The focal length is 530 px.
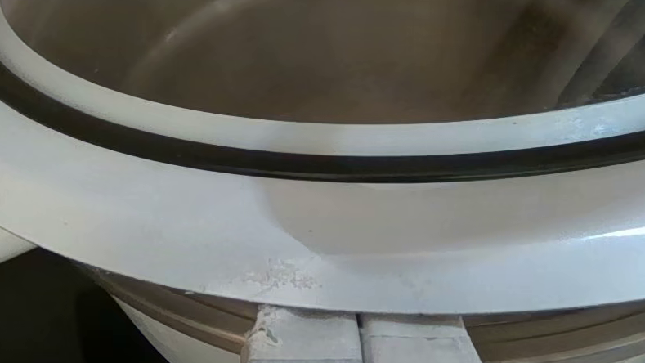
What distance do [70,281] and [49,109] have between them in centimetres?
20.2

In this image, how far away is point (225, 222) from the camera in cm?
8.1

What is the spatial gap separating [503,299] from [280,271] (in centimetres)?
3.2

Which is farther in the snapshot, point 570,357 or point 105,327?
point 105,327

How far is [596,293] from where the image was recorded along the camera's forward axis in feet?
0.247

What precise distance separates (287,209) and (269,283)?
11 mm

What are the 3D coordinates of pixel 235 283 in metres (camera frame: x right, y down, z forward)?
(-0.013, 0.015, 0.079)

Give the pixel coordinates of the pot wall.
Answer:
[165,345]

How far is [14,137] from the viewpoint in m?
0.098

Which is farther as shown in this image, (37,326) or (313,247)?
(37,326)

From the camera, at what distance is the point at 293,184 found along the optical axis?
0.269 feet

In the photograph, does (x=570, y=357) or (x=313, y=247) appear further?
(x=570, y=357)

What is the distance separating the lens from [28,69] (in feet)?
0.386

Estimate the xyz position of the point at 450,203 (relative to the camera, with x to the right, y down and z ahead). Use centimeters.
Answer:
(1.9, 0.3, 7.9)

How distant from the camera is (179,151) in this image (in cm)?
9.0

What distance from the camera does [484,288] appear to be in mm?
76

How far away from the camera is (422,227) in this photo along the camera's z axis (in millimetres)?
78

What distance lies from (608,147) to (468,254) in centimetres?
3.0
